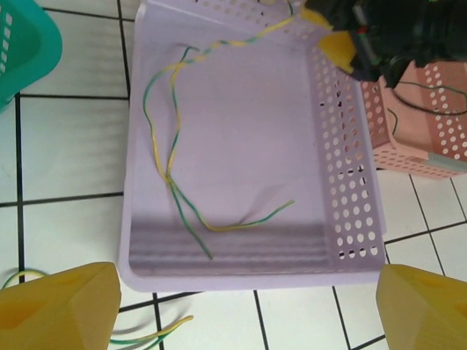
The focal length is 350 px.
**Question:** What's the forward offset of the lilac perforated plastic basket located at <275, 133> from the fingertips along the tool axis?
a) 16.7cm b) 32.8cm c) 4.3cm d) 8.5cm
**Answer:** b)

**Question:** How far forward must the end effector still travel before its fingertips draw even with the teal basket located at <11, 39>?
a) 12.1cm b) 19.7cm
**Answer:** b)

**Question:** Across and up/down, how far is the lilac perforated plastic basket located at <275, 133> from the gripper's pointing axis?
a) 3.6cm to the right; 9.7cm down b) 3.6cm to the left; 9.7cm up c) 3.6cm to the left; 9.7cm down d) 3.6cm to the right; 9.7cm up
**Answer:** a)

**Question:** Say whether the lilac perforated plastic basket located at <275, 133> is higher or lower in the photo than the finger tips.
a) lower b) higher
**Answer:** b)

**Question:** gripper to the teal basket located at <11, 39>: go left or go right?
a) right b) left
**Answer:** b)

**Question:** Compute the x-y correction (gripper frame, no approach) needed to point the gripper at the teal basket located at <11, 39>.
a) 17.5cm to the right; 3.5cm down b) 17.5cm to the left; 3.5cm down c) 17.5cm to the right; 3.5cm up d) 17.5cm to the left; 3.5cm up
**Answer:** d)

